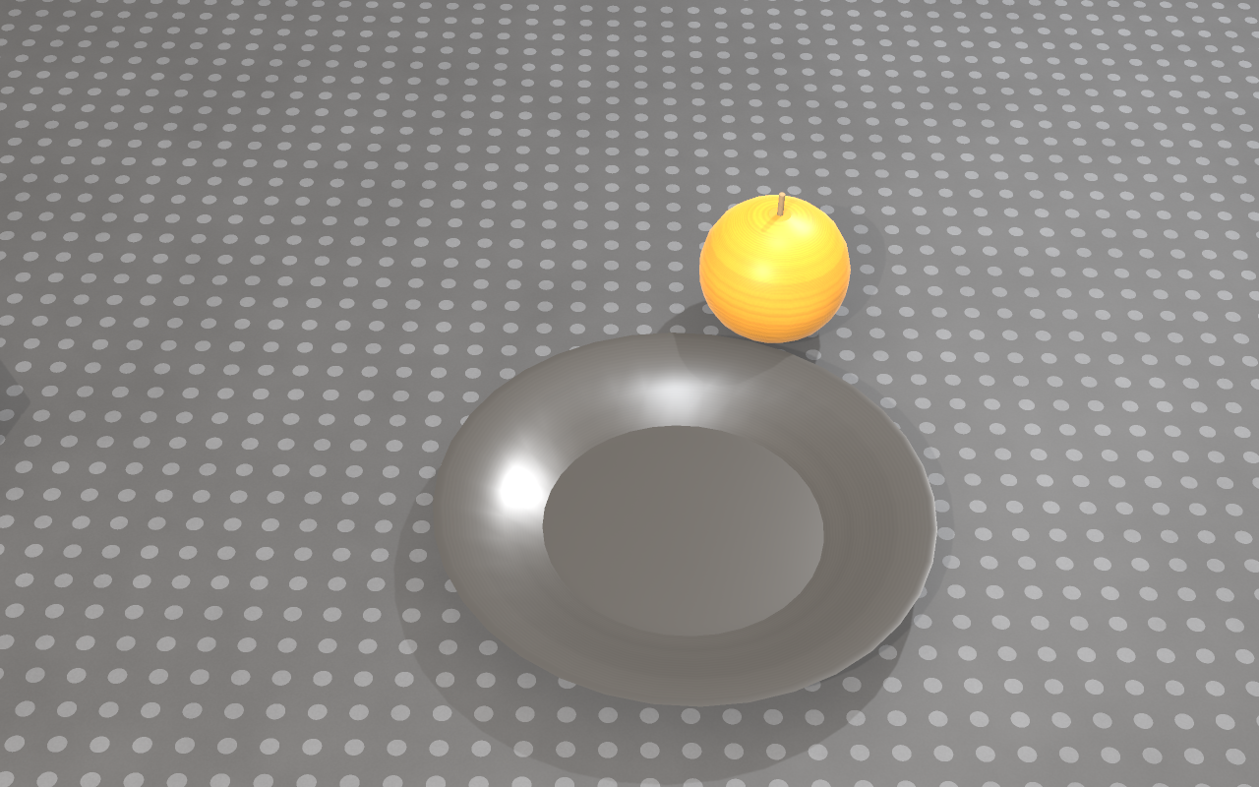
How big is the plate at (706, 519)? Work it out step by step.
Physical span ≈ 18.5 cm
Endpoints: (434, 519), (935, 519)
Apparent span = 935 − 434 = 501 px
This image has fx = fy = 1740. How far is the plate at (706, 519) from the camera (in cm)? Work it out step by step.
Distance from the camera = focal length × physical span ÷ apparent span = 1740 × 18.5 ÷ 501 = 64.3 cm
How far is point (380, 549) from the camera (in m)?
0.651
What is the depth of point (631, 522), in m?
0.658
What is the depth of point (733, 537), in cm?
65.4
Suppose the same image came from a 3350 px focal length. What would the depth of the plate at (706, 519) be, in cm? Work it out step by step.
Distance from the camera = focal length × physical span ÷ apparent span = 3350 × 18.5 ÷ 501 = 123.7 cm
